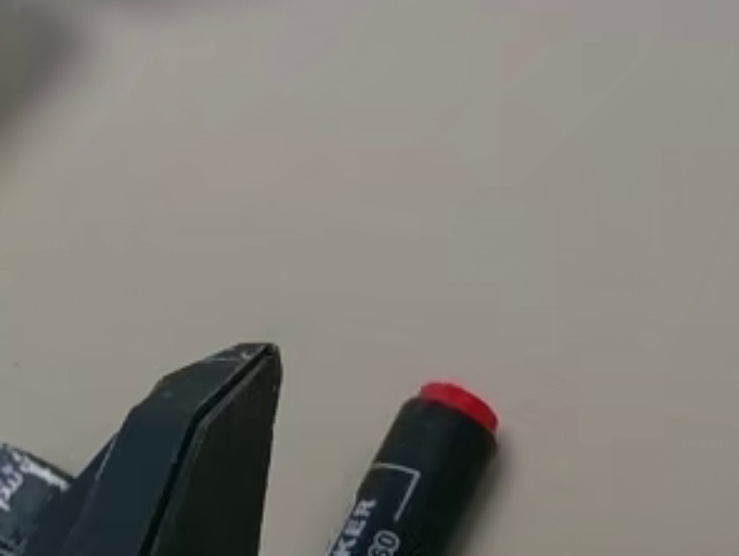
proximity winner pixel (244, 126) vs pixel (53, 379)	Pixel (53, 379)
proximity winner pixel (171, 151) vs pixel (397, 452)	Pixel (397, 452)
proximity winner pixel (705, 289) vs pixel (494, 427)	Pixel (494, 427)
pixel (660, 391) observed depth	191 millimetres
